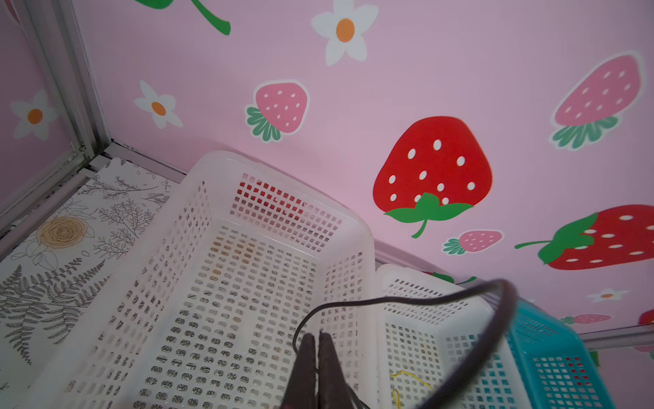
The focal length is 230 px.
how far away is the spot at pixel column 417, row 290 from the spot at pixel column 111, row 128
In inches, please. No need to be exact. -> 21
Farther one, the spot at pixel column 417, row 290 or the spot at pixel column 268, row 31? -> spot at pixel column 417, row 290
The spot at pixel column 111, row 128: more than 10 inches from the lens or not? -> Yes
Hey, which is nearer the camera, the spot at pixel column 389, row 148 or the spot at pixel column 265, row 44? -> spot at pixel column 265, row 44
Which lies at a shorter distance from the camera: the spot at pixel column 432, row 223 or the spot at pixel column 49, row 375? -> spot at pixel column 49, row 375
